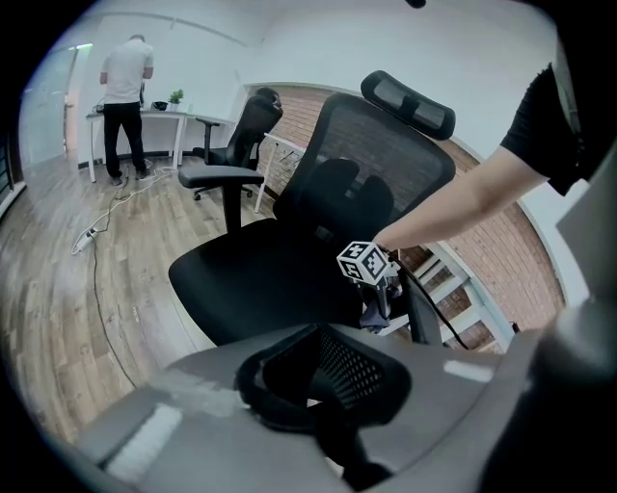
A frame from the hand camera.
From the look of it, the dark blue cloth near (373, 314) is 33.8 centimeters from the camera.
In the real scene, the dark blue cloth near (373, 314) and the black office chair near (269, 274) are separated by 29.0 centimeters, point to point.
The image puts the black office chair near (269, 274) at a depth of 37.9 centimeters.
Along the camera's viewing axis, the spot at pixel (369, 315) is 34.3 centimeters out.
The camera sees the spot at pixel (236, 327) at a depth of 25.5 centimeters.
